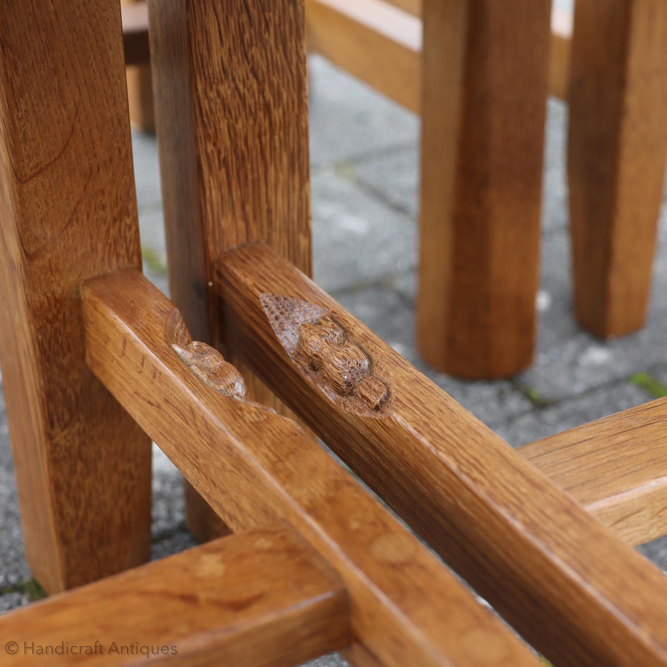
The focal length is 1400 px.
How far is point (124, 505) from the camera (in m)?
0.633
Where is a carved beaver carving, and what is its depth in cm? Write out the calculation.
Position in the image: (339, 362)
Endpoints: (301, 325), (384, 405)
Size in the image = √((384 - 301)² + (405 - 325)²) = 115 px
Real size ≈ 4.2 cm
Distance from the camera = focal length × real size / size in the image = 1400 × 4.2 / 115 = 51.1 cm
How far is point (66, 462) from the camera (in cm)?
59.8
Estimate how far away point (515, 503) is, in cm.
44.6
